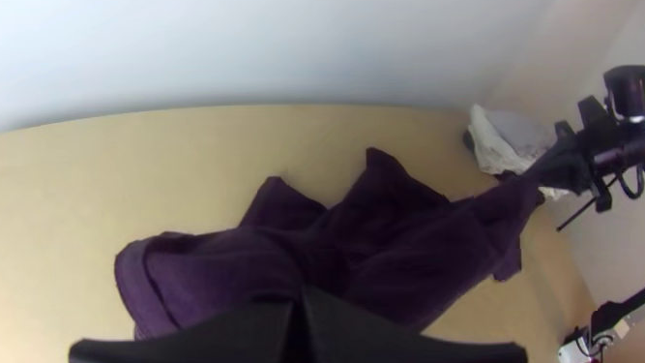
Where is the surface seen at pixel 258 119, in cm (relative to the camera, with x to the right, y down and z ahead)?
(-10.9, -10.8, 56.5)

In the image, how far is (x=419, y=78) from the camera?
2.884 feet

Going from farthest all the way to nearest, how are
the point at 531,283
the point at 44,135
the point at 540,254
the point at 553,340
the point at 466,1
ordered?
1. the point at 466,1
2. the point at 540,254
3. the point at 531,283
4. the point at 553,340
5. the point at 44,135

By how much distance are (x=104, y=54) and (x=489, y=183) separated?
0.852m

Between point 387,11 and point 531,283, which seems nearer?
point 531,283

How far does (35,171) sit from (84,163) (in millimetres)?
81

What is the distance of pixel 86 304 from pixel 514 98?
1489 millimetres

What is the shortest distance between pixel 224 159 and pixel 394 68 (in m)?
0.533

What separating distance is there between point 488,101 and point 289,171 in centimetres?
97.5

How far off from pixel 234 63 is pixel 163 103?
0.533ft

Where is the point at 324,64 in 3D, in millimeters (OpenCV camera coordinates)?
(7, -261, 714)

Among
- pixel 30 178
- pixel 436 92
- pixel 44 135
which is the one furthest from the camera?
pixel 436 92

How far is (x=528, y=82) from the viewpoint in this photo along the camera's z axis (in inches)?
45.60

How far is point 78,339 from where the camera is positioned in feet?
0.808

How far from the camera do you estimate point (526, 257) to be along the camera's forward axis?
0.607m

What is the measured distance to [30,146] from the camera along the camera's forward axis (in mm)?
357

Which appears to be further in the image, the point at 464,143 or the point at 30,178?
the point at 464,143

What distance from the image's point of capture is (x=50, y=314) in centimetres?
24.6

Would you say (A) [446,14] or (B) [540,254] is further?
(A) [446,14]

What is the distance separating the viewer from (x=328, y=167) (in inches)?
21.44

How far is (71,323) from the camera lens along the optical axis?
0.827ft

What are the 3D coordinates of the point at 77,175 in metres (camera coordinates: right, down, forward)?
(-0.330, -0.014, 0.364)

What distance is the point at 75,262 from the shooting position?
29.6cm
